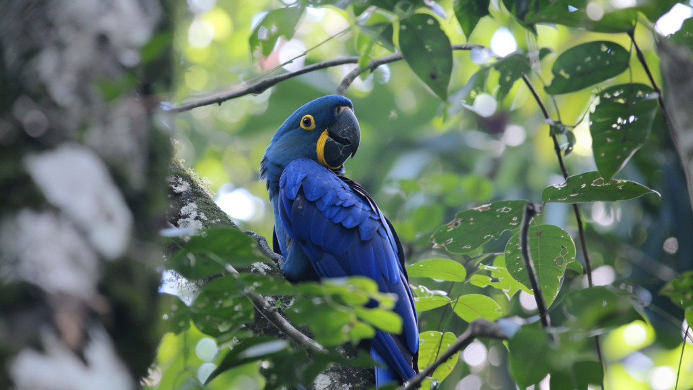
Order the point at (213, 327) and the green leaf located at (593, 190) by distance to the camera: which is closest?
When the point at (213, 327) and the green leaf located at (593, 190) are compared by distance to the camera, the closer is the point at (213, 327).
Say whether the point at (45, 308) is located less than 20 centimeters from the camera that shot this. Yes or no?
No
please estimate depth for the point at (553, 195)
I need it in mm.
The camera sees the point at (553, 195) at a depth of 826 millimeters.
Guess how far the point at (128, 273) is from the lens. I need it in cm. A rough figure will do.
The point at (128, 273) sits 46 centimeters from the camera.
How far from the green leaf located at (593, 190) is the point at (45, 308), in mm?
From the point at (45, 308) to the green leaf located at (593, 190) it is 748 millimeters.
